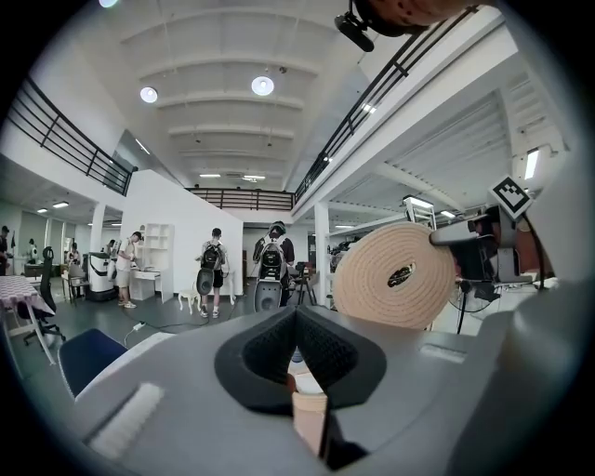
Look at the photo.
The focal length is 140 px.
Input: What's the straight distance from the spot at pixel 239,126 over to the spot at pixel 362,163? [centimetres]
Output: 562.6 centimetres
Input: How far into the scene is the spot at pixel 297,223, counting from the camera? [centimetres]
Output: 584.8 centimetres
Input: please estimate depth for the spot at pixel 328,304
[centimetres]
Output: 290.2 centimetres
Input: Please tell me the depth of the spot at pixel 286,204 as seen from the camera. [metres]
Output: 5.705 metres
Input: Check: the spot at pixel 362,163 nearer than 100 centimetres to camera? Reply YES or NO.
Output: NO
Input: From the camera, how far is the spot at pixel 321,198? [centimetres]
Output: 303.1 centimetres
